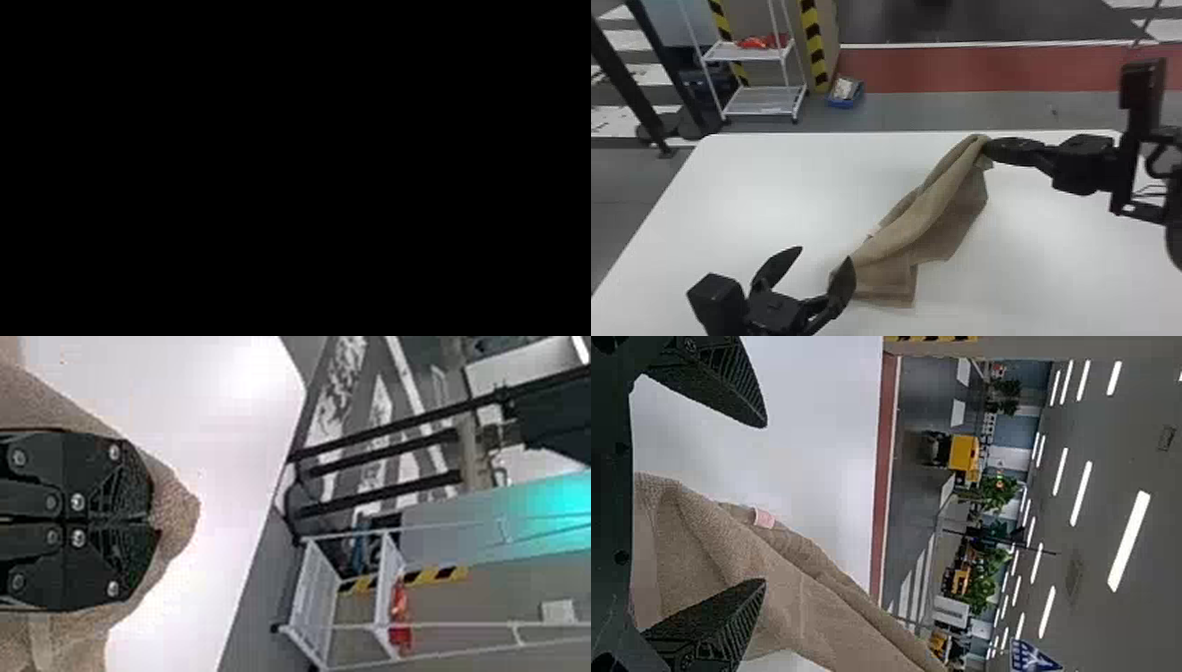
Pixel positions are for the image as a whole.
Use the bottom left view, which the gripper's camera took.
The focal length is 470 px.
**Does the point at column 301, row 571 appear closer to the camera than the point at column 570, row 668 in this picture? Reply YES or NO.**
NO

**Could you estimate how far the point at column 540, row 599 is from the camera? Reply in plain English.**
Roughly 2.04 meters.

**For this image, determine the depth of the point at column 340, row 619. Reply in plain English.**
2.49 meters, roughly.

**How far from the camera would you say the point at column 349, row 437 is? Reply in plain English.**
It's roughly 2.26 meters from the lens.

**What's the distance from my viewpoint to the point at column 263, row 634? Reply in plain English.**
Around 2.04 meters.

